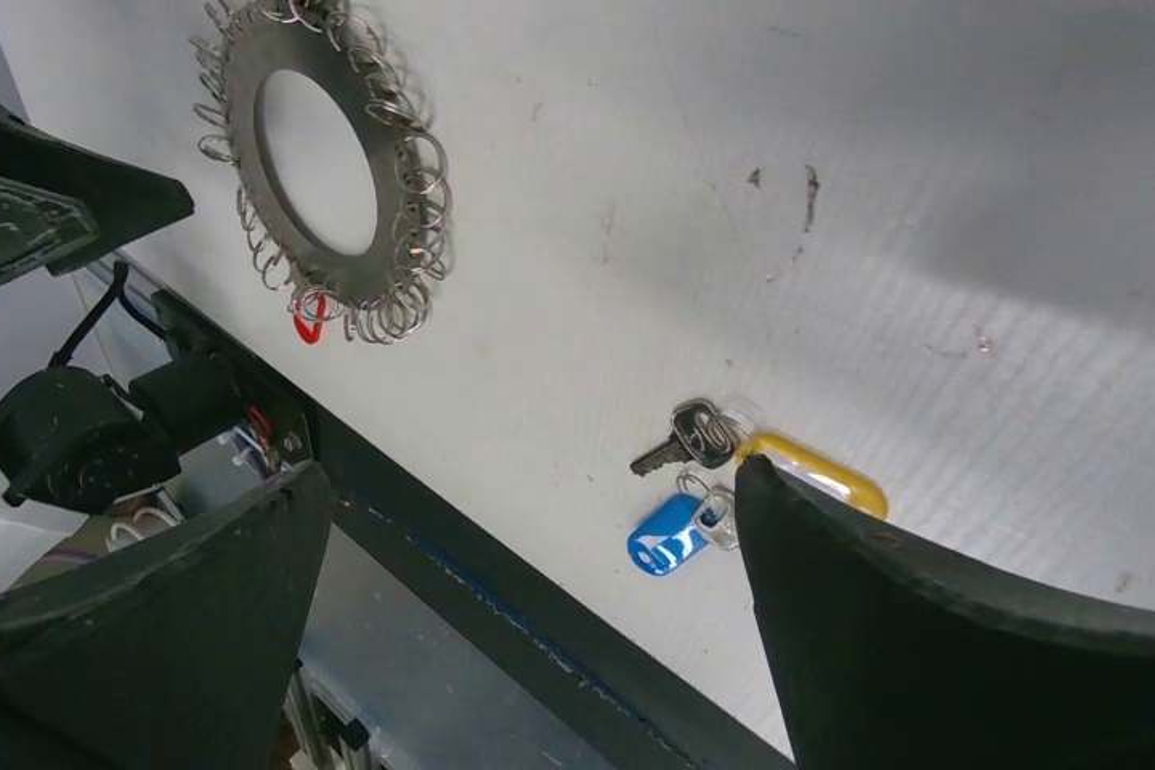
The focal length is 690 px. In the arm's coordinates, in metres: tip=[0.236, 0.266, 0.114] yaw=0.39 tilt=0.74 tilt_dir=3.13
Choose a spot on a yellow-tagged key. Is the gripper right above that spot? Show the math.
Yellow-tagged key: at (831, 472)
Spot straight below the gripper: (728, 298)
Offset right in the image ≈ 0.044 m
Offset up in the image ≈ -0.046 m
Image right, in the arm's axes = (cos(yaw), sin(yaw)) = (cos(0.39), sin(0.39)) = (0.925, 0.380)
Image up, in the arm's axes = (-sin(yaw), cos(yaw)) = (-0.380, 0.925)
Move = offset right × image right + offset up × image up = 0.044 × (0.925, 0.380) + (-0.046) × (-0.380, 0.925) = (0.058, -0.026) m
New position = tip + move = (0.236, 0.266) + (0.058, -0.026) = (0.294, 0.240) m
Distance to move = √(0.058² + (-0.026)²) = 0.064 m
Lined up (within 0.02 m)? 0.064 ≥ 0.02, so no
